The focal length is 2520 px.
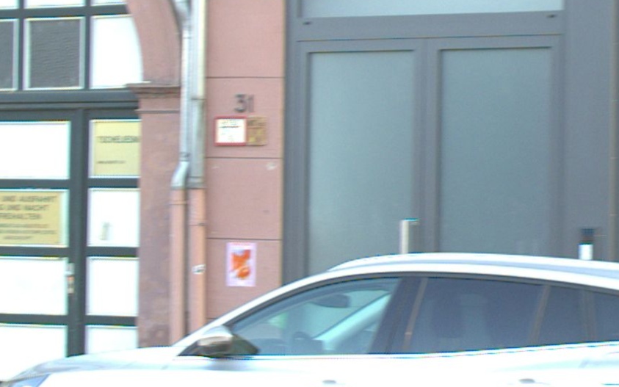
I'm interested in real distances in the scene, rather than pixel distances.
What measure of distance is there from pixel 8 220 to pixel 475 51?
3984mm

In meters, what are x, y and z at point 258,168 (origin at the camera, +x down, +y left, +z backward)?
(-0.17, 0.35, -17.30)

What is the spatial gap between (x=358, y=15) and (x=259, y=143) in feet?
3.64

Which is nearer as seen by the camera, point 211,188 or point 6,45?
point 211,188

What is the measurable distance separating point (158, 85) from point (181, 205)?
2.81ft

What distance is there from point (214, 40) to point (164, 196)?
116cm

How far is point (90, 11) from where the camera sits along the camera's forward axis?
18.2 m

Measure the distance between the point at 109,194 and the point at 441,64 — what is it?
2.77 meters

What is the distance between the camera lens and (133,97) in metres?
18.0

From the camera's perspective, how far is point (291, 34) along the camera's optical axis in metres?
17.2

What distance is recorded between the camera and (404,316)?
13.5 metres

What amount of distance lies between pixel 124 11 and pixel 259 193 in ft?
6.17

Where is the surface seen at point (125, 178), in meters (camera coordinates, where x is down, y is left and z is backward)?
(-0.11, 1.32, -18.08)

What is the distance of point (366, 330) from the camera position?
13.5m

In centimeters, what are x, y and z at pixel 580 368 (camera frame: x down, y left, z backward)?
(79, -124, -1144)

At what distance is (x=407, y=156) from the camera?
55.3 ft

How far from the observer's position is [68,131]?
1830 centimetres

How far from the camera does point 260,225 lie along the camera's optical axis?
17267mm

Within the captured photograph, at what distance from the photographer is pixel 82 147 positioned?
1827 centimetres
